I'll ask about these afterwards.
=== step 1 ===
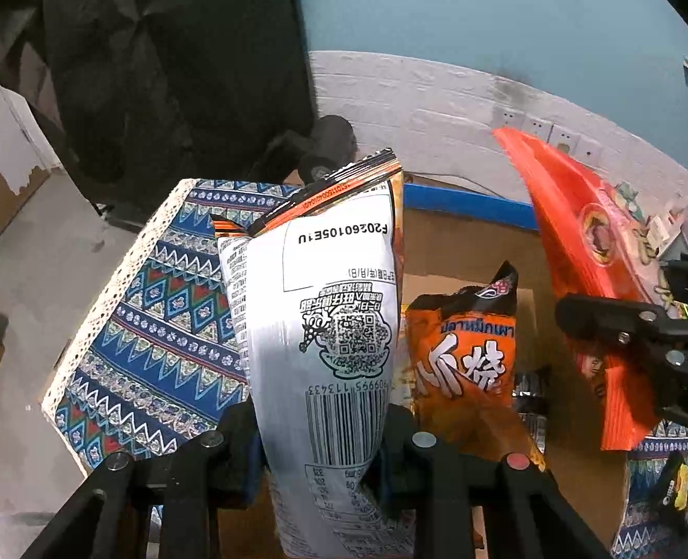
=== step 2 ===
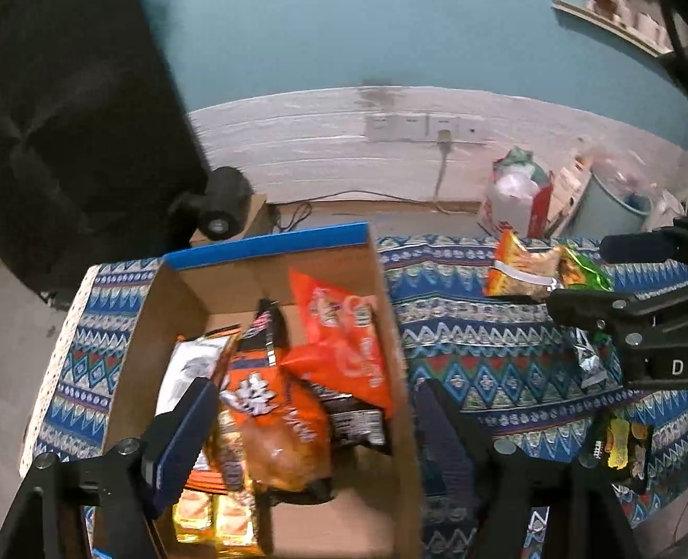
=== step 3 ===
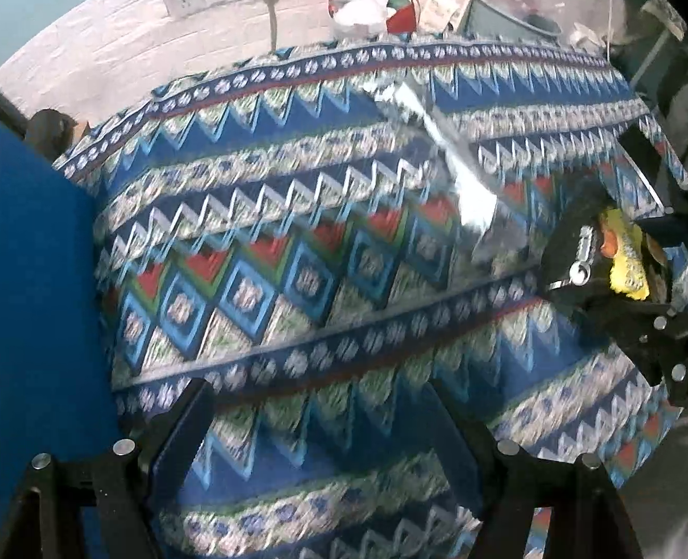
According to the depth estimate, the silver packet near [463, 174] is 181 mm from the camera.
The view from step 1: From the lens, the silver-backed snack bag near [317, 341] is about 80 mm away.
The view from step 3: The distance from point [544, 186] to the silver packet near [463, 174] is 93 mm.
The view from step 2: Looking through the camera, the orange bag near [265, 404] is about 217 mm away.
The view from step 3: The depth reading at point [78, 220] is 161 mm.
